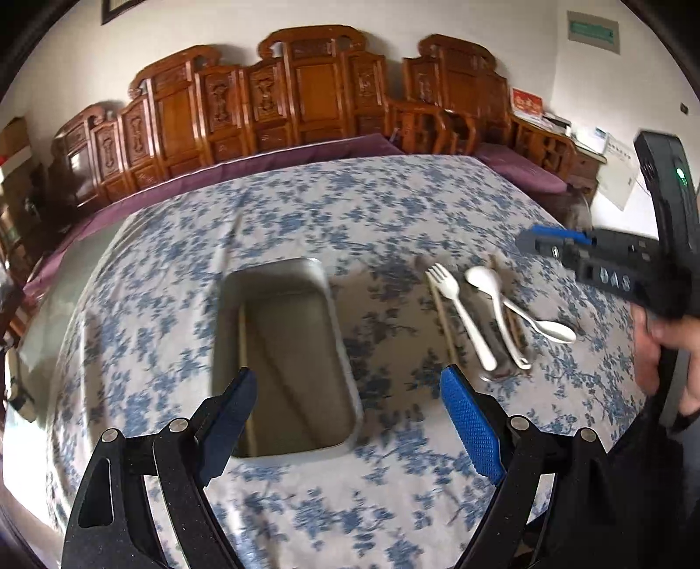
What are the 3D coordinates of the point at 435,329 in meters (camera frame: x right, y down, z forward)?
(0.100, 0.037, 0.300)

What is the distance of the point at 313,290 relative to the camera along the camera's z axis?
33.4cm

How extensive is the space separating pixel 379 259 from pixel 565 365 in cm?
29.8

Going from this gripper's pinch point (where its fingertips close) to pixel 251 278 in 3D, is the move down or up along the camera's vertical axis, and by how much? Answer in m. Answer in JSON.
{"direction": "up", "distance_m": 0.058}

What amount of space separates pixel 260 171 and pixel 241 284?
78.8 centimetres

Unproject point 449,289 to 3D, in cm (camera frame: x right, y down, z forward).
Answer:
(12.7, -1.1, 32.4)

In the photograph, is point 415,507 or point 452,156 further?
point 452,156

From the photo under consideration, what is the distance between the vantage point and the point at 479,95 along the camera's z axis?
3.555 feet

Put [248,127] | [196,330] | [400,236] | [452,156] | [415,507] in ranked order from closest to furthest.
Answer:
[415,507] < [196,330] < [400,236] < [452,156] < [248,127]

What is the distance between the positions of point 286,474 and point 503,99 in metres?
1.91

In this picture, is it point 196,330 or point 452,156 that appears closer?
point 196,330

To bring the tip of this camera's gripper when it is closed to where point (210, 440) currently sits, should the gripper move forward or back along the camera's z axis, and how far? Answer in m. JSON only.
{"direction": "back", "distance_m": 0.062}

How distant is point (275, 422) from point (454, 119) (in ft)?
3.48

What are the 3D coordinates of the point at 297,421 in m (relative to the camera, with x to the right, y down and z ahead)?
(-0.050, 0.118, 0.234)

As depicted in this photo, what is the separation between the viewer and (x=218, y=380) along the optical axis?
0.21 meters

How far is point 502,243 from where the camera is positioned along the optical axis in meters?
0.41

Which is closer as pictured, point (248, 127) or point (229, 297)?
point (229, 297)

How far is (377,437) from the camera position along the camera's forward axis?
22.2cm

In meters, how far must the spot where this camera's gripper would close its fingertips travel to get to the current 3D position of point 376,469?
0.14

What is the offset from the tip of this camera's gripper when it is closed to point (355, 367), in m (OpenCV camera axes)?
(0.007, 0.037, 0.141)

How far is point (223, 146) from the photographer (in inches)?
40.97

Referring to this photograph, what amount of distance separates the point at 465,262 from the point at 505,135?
1.48m

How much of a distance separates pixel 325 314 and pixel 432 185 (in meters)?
0.42

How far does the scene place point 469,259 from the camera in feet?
1.25

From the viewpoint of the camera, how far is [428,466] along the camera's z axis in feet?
0.66

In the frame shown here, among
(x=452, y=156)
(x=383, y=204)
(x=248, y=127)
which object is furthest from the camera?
(x=248, y=127)

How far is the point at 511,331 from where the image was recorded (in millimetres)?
291
